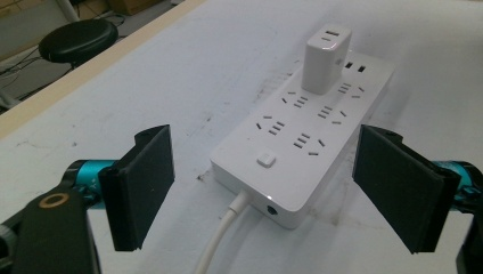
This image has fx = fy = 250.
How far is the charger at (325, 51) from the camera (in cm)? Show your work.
Actual size: about 6.2 cm
Endpoints: (315, 92), (332, 26)
Size in pixels = sqrt((332 - 315)^2 + (92 - 26)^2) = 68 px
Distance from the camera = focal length * actual size / size in pixels = 250 * 6.2 / 68 = 22.8 cm
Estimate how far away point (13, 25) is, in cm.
143.2
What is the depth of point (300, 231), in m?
0.186
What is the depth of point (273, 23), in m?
0.426
